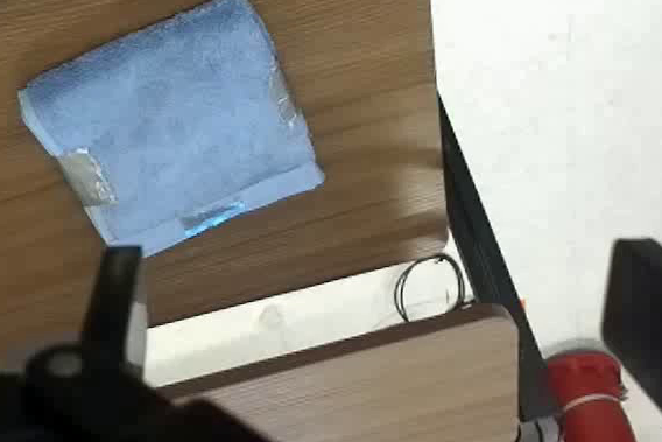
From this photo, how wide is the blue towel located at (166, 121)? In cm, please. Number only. 16.6
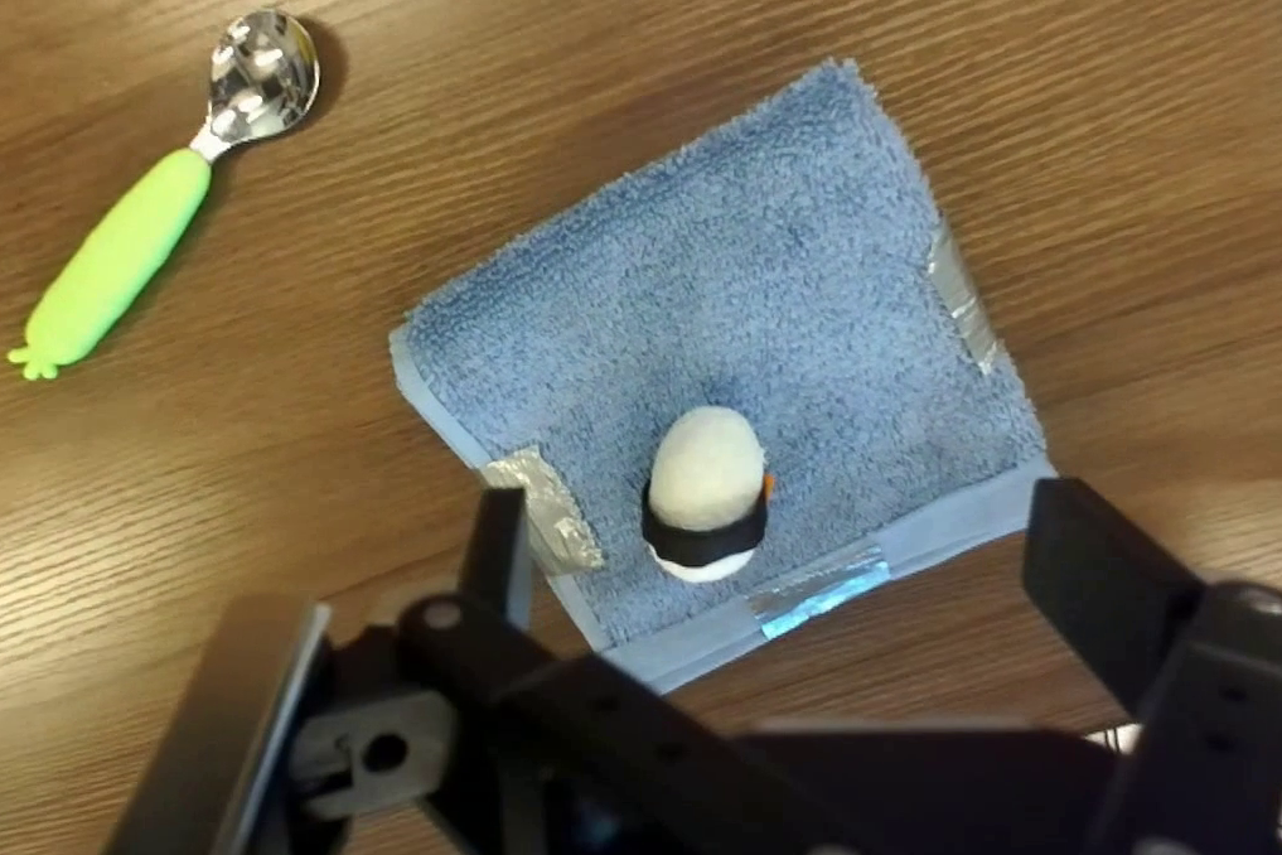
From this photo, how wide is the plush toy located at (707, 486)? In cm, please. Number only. 3.8
